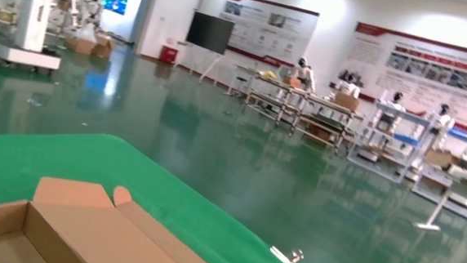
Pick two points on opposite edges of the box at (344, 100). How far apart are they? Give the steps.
Actual span: about 32.8 cm
Edges: (336, 96), (357, 106)
Span in pixels = sqrt((357 - 336)^2 + (106 - 96)^2) = 23 px
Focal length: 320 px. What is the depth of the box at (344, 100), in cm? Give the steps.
Depth = focal length * actual span / span in pixels = 320 * 32.8 / 23 = 456.3 cm
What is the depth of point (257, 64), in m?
6.052
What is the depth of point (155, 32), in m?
6.472
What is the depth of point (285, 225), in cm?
233.8
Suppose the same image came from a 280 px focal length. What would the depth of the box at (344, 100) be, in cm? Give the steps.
Depth = focal length * actual span / span in pixels = 280 * 32.8 / 23 = 399.3 cm
